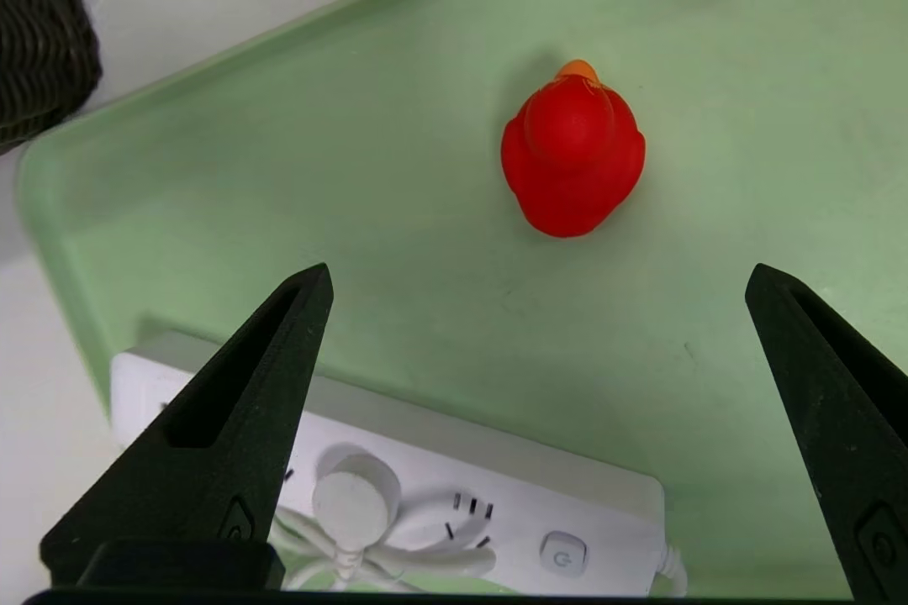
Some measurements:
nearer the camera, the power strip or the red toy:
the red toy
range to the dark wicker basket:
20 cm
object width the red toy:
4 cm
